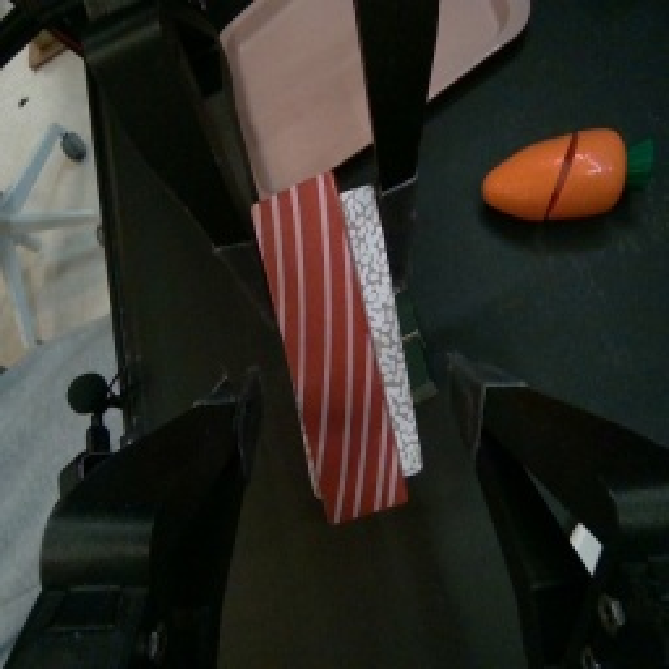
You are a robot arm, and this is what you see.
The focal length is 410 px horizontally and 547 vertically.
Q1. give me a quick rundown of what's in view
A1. A dark work surface seen between black gripper fingers, with a red piece with pale stripes and a white crackle-patterned piece in the middle. A toy carrot lies to the right and a pink tray is at the top. Part of a light-coloured chair base shows on the floor at the left.

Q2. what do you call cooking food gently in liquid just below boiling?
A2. Simmering

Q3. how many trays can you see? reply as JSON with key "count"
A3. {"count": 1}

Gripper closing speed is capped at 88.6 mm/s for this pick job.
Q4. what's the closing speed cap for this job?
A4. The gripper closing speed is capped at 88.6 mm/s.

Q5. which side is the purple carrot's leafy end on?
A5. The carrot is orange, not purple; leafy end's on the right.

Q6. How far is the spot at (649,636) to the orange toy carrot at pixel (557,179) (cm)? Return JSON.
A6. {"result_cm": 19.4}

